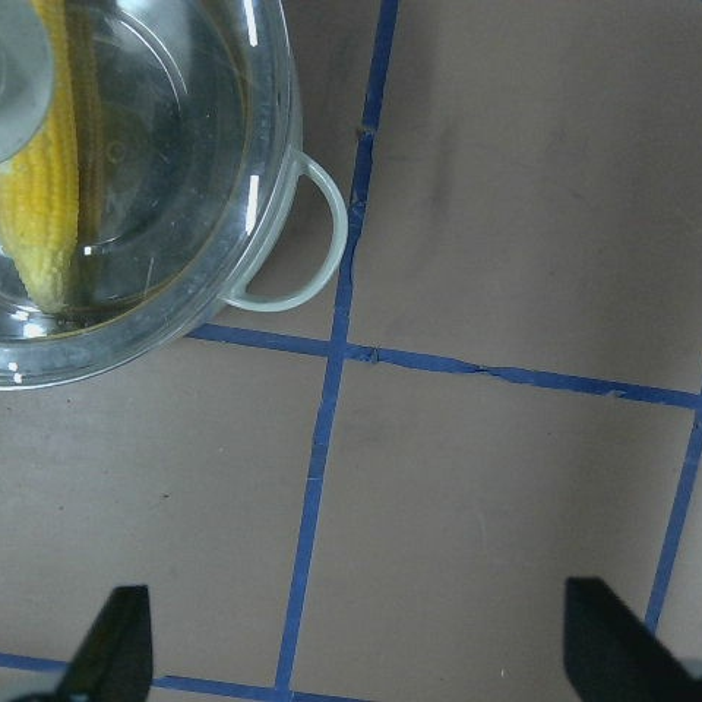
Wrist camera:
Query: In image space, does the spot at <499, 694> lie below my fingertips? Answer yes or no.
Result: Yes.
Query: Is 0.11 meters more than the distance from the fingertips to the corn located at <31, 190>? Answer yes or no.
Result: No.
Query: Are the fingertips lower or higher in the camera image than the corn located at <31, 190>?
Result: Lower.
